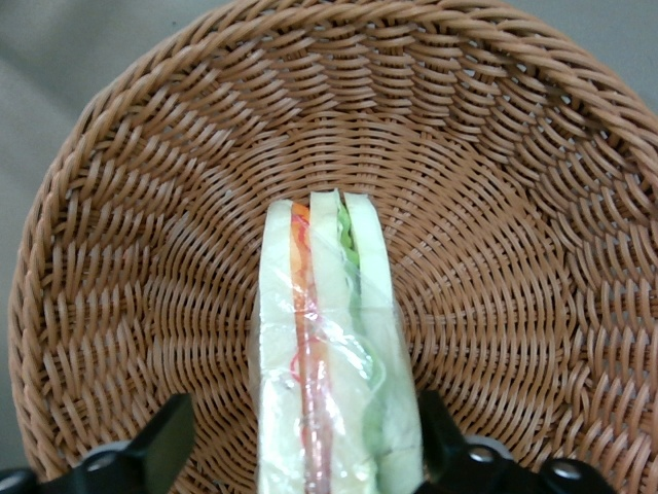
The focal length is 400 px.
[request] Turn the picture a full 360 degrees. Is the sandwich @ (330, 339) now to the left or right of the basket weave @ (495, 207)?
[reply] left
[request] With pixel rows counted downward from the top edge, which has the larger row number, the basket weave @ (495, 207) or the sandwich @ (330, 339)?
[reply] the sandwich
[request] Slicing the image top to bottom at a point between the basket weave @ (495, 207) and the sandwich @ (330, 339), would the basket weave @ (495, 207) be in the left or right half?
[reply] right
